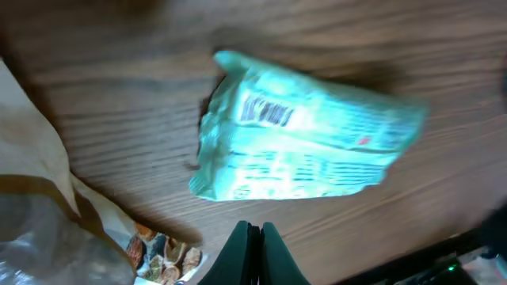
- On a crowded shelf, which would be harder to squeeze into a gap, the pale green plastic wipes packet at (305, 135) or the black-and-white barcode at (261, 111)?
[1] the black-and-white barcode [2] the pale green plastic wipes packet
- 2
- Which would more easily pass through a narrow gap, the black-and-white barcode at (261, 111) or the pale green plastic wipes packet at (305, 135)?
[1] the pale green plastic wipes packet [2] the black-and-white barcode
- 2
